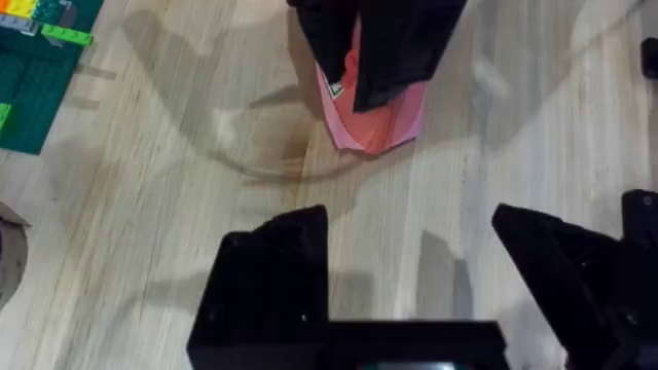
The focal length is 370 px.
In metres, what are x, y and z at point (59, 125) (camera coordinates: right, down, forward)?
(-0.211, -0.050, 0.296)

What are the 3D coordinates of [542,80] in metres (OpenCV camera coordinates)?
(0.210, -0.105, 0.363)

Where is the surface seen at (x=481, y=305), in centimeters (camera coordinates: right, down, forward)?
(12.4, 9.3, 29.9)

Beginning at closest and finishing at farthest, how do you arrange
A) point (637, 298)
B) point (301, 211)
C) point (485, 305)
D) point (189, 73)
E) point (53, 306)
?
point (637, 298), point (301, 211), point (53, 306), point (485, 305), point (189, 73)

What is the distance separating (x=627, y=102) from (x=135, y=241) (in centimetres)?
46.6

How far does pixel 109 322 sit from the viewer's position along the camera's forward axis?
265 mm

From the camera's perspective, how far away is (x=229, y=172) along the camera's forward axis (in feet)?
0.99

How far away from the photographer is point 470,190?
0.32 meters

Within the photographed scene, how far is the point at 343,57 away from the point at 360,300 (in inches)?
7.03

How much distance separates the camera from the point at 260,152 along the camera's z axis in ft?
1.02

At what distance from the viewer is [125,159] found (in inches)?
11.64

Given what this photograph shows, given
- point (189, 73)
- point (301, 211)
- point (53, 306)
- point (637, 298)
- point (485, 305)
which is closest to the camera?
point (637, 298)

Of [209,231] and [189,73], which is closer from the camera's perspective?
[209,231]

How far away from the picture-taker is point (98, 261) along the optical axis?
0.27 m

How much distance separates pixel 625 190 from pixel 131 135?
435mm

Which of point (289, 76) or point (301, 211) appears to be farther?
point (289, 76)

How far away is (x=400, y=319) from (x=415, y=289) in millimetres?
26

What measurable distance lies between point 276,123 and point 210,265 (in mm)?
127

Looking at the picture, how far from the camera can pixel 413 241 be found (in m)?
0.31

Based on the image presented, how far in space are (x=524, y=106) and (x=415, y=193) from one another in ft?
0.47

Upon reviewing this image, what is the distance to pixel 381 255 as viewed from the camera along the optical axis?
300 millimetres

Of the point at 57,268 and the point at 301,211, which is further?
the point at 57,268

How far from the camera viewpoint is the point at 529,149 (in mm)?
342
